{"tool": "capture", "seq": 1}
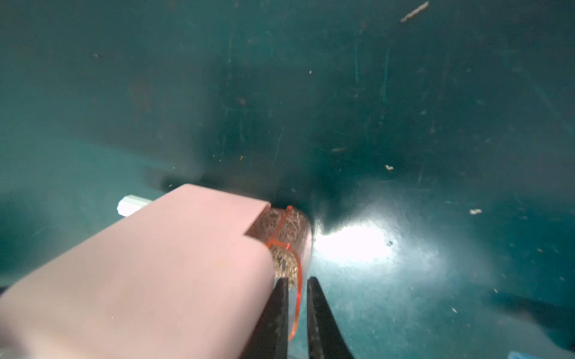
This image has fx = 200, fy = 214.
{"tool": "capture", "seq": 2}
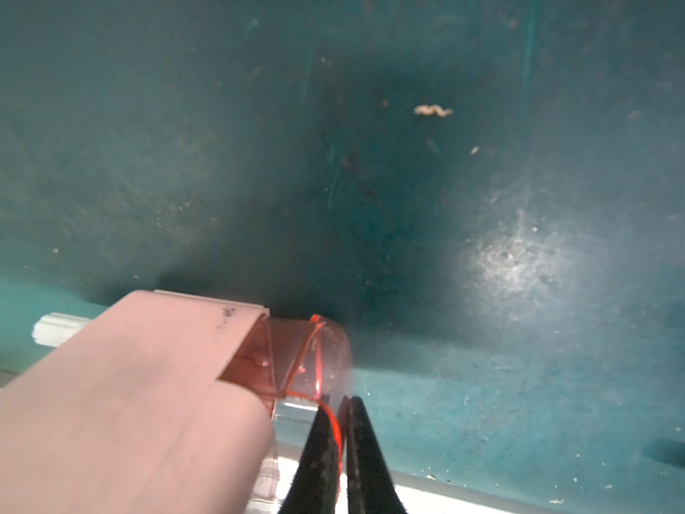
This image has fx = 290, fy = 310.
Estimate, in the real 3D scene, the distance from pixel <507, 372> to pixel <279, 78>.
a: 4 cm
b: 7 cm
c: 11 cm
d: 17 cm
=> c
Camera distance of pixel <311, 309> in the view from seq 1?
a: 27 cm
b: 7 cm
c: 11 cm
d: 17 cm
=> b
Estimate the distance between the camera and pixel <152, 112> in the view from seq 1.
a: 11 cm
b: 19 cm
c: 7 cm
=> a
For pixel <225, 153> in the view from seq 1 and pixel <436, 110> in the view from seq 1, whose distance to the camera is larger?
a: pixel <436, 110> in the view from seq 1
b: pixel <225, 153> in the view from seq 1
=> b
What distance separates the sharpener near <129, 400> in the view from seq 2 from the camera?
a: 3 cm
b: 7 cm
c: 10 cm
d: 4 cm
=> b
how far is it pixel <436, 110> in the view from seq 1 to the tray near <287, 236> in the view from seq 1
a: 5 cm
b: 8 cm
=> b
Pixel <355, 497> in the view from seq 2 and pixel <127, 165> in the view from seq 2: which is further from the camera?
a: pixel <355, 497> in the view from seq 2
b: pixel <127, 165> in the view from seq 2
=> b
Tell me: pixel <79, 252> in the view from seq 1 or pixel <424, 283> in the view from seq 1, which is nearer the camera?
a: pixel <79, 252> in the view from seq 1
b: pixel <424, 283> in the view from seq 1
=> a
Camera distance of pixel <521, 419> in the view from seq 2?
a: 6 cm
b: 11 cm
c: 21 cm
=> b
